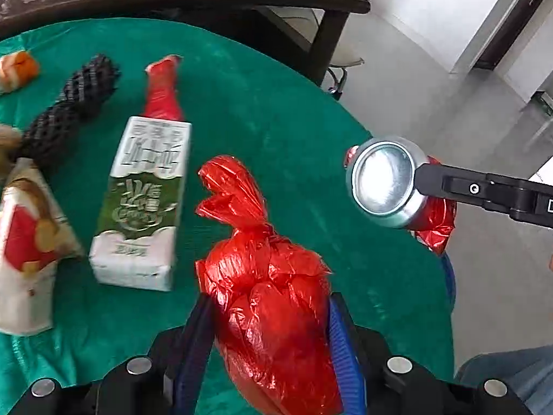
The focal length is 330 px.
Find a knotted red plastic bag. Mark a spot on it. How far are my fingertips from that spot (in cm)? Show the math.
Where the fingertips would meet: pixel (271, 311), depth ≈ 13.1 cm
Knotted red plastic bag: pixel (272, 296), depth ≈ 10.9 cm
Ahead = object depth - fingertip depth = 10.9 - 13.1 = -2.2 cm
Right of the fingertips ≈ 0.1 cm
Down from the fingertips ≈ -1.1 cm
Distance = sqrt(ahead^2 + right^2 + down^2) = sqrt((-2.2)^2 + 0.1^2 + (-1.1)^2) = 2.5 cm
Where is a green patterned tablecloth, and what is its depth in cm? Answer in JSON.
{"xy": [298, 121], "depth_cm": 33.1}
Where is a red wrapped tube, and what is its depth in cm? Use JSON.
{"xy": [163, 92], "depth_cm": 26.6}
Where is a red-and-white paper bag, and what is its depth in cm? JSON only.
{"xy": [18, 252], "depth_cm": 13.7}
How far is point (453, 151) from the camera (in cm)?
132.3
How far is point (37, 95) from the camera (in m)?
0.259
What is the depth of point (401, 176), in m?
0.187
